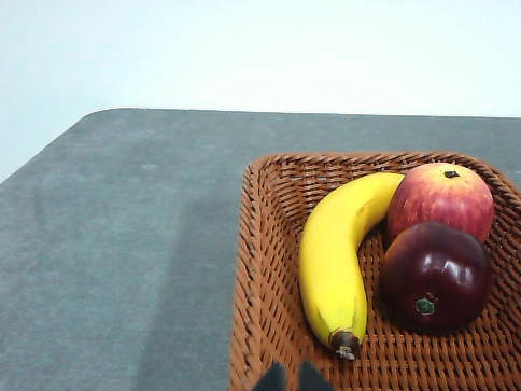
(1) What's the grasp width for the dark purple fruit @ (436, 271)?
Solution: approximately 6.0 centimetres
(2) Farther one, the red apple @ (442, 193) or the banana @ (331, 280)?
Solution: the red apple
